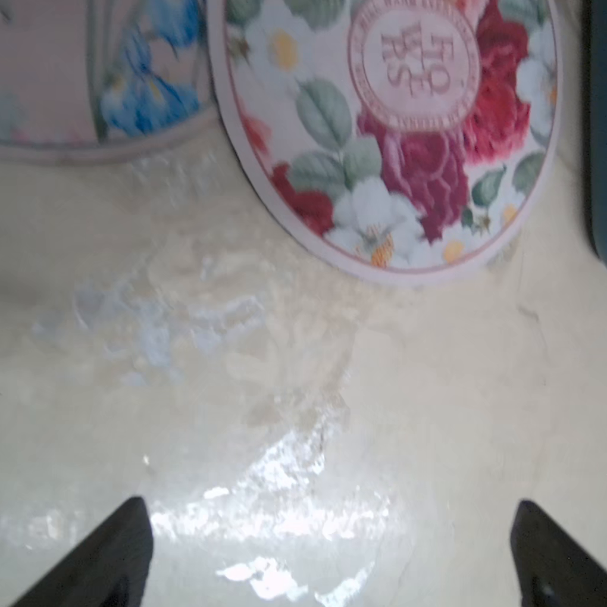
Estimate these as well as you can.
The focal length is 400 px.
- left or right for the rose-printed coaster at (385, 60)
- right
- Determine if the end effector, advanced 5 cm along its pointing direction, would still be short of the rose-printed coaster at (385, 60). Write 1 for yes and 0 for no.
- 1
